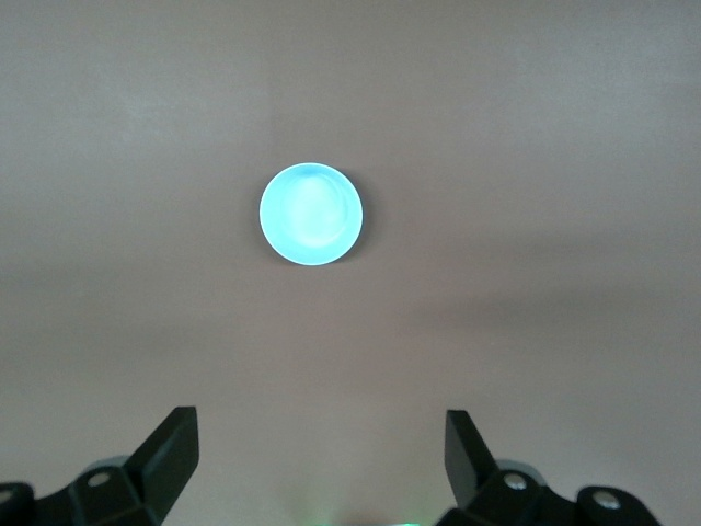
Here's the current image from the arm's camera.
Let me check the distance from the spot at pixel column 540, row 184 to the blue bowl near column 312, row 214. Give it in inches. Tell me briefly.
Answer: It comes to 11.3 in.
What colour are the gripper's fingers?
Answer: The gripper's fingers are black.
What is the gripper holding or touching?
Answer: The gripper isn't holding or touching anything that can be seen.
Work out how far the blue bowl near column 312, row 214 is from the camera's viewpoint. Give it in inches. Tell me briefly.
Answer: 21.1 in or so.
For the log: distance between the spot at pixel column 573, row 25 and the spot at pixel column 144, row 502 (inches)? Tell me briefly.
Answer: ~23.2 in
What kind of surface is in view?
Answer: A plain, smooth greyish surface
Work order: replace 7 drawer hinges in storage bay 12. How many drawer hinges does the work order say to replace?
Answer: The work order says to replace 7 drawer hinges.
